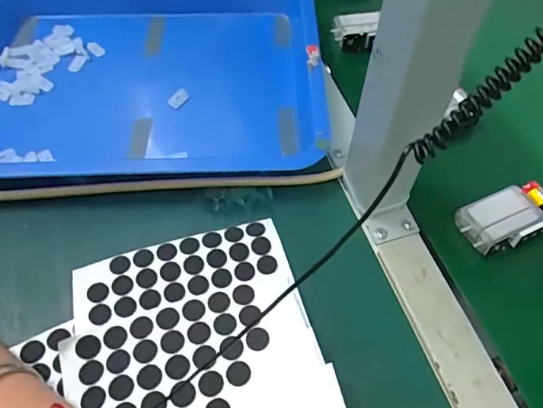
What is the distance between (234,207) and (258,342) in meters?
0.12

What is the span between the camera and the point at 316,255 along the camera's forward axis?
1.154ft

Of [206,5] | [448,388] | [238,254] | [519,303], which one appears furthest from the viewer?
[519,303]

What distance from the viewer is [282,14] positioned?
0.51 meters

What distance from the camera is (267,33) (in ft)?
1.79

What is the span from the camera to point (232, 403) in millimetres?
274

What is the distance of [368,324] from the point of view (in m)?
0.32

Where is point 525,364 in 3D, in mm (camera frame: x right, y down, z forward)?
(432, 274, 765)

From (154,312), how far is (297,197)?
143 millimetres

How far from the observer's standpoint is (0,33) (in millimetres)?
599

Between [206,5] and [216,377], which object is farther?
[206,5]

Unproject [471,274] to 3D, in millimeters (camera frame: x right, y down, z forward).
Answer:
(337, 118, 760)

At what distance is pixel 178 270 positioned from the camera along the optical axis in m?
0.34

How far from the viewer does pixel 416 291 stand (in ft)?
1.11

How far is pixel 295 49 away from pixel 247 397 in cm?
38.1

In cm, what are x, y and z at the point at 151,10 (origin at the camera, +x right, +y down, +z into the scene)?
(-12.8, -20.8, 50.9)

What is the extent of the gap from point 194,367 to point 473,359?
0.603 ft

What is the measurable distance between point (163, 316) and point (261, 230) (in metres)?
0.10

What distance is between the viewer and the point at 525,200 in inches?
13.94

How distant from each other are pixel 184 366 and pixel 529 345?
0.69 m

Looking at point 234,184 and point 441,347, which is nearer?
point 441,347

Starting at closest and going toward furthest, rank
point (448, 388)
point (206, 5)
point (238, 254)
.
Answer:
point (448, 388) → point (238, 254) → point (206, 5)

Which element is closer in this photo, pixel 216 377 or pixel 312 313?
pixel 216 377
